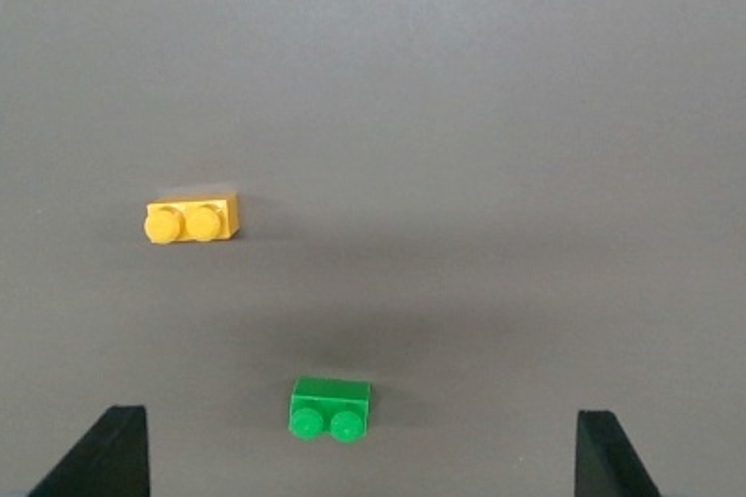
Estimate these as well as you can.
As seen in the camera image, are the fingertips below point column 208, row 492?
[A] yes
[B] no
B
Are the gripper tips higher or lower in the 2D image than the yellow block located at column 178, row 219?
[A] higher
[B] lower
B
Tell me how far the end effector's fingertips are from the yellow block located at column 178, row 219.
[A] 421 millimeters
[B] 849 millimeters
A
